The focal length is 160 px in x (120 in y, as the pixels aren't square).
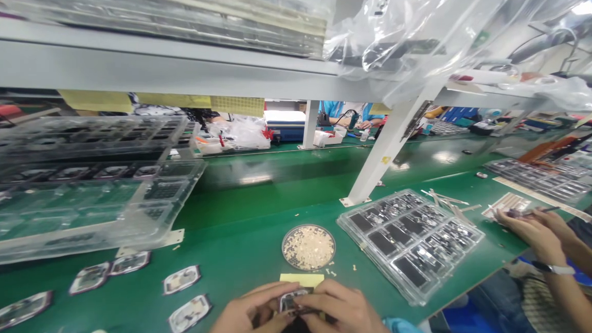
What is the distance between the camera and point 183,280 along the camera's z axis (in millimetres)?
307

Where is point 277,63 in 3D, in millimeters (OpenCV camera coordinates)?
(-20, -154, 188)

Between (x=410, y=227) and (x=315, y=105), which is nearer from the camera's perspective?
(x=410, y=227)

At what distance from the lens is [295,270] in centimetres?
31.2

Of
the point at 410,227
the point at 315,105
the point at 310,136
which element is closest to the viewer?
the point at 410,227

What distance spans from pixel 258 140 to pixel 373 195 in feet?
1.836

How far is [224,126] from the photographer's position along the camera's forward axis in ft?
2.561

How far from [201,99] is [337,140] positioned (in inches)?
23.75

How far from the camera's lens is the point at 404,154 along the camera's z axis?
1.219m

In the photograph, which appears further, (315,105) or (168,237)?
(315,105)

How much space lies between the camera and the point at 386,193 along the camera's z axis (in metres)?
0.513

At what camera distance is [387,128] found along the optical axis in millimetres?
285

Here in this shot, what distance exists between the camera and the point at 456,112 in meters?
4.155

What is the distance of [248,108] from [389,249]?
0.677 meters

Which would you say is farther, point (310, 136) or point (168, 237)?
point (310, 136)

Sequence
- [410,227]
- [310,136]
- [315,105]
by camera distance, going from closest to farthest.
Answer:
1. [410,227]
2. [315,105]
3. [310,136]

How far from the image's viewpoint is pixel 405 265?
0.283m

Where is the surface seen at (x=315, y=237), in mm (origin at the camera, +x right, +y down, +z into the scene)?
(47, 220, 366)

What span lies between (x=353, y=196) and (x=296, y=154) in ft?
1.516

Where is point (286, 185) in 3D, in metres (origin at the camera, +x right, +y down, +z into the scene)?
(-0.033, 0.096, 0.621)

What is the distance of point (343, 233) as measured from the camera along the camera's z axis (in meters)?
0.374

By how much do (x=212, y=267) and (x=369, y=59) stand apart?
0.495m

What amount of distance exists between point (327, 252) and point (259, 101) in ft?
2.052
